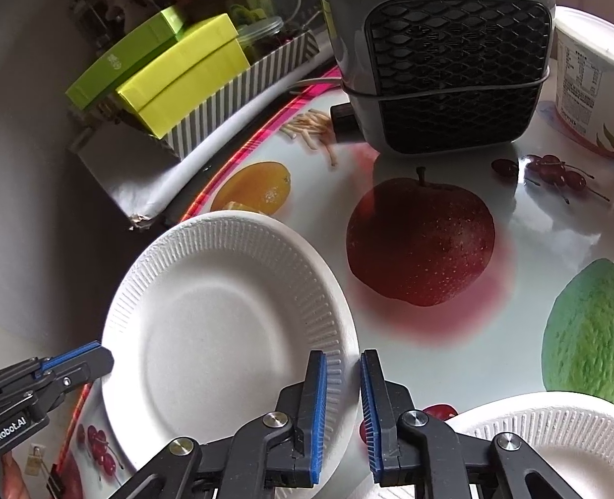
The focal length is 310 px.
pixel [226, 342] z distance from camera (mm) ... 158
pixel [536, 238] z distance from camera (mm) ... 133
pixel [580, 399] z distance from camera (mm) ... 77
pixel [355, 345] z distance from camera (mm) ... 120
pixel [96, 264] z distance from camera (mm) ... 804
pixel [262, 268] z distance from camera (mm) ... 160
